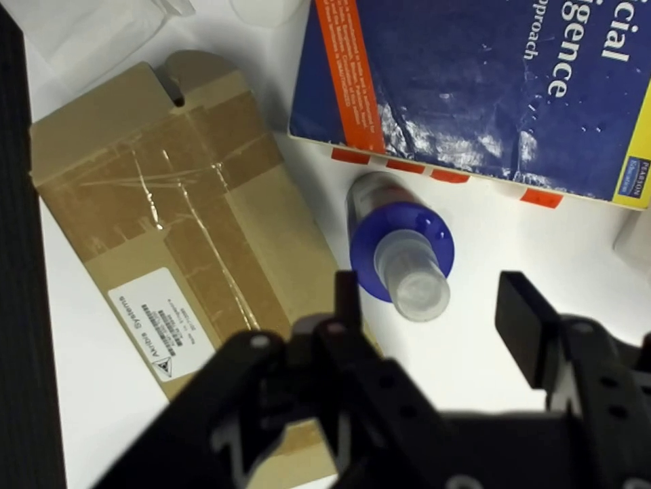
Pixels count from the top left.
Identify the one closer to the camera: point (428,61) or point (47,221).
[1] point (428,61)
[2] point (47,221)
1
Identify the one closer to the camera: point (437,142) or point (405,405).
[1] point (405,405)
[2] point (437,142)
1
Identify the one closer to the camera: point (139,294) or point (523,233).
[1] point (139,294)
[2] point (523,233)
1
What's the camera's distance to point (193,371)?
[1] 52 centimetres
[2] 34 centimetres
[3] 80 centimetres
2
